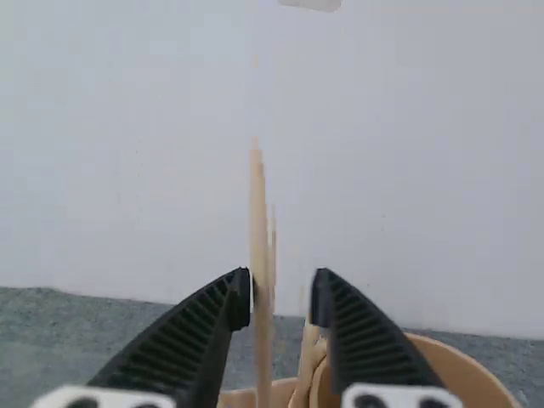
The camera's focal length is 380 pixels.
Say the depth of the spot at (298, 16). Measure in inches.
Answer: Roughly 13.3 in.
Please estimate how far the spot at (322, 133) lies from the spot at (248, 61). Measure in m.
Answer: Roughly 0.096 m.
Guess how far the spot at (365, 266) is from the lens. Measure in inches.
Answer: Roughly 16.7 in.
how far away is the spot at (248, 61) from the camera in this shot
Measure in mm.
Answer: Roughly 356 mm.
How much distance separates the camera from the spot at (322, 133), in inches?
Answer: Roughly 14.7 in.
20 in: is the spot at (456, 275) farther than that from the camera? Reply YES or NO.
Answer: NO.
